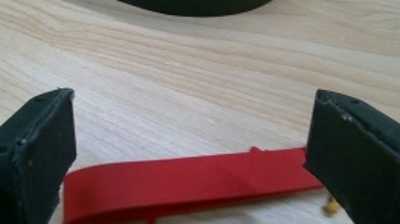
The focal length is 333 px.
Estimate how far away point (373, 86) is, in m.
0.164
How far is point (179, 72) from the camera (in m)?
0.161
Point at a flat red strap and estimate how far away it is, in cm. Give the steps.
Location: (193, 184)
Edge pixels: (186, 157), (193, 212)
Apparent span = √((193 − 186)² + (212 − 157)²) = 55 px
Real span ≈ 2.0 cm
Distance from the camera = focal length × real span ÷ apparent span = 333 × 2.0 ÷ 55 = 12.1 cm
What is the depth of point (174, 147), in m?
0.136
